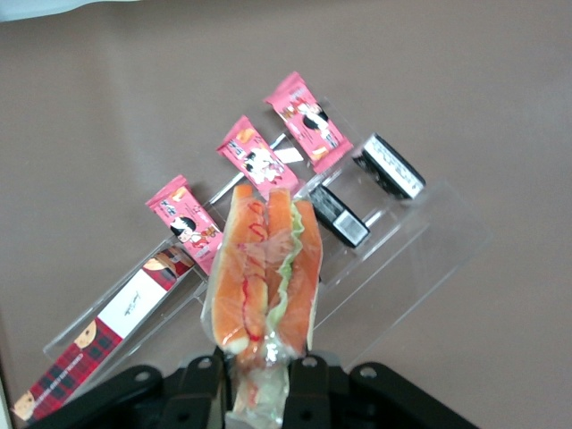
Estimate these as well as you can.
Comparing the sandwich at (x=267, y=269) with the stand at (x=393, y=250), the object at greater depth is the stand.
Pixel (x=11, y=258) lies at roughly 49.2 centimeters from the camera.
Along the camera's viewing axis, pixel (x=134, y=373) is 10.2 centimeters out.
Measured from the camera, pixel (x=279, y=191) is 19.8 centimeters away.
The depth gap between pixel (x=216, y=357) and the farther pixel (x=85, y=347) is 26.8 centimeters.
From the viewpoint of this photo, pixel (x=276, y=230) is 16.6 centimeters away.
